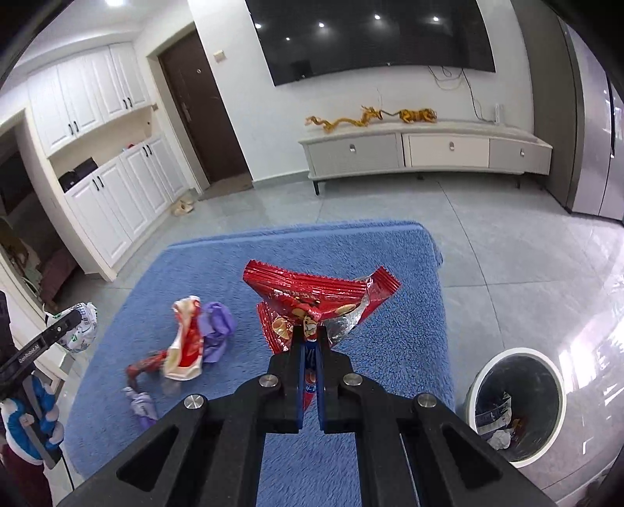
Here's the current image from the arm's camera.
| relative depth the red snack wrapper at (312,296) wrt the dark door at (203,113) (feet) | -6.3 |
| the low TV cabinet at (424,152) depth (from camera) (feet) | 4.0 |
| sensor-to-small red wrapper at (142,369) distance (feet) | 0.8 |
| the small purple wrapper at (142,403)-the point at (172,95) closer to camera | small purple wrapper at (142,403) |
